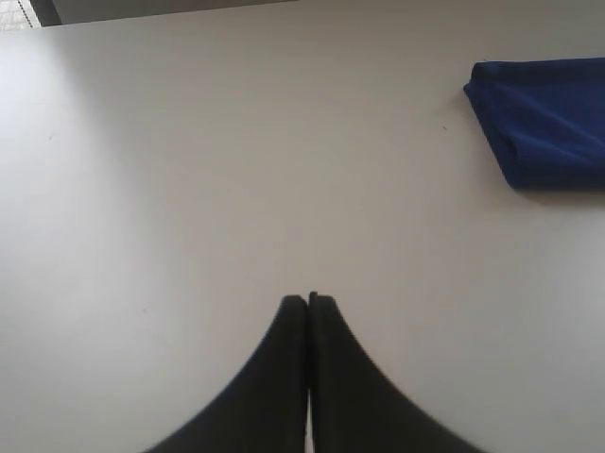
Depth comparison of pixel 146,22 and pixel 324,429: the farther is pixel 146,22.
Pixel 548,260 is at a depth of 29.0 centimetres.
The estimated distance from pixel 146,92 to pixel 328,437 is 49.4 centimetres.
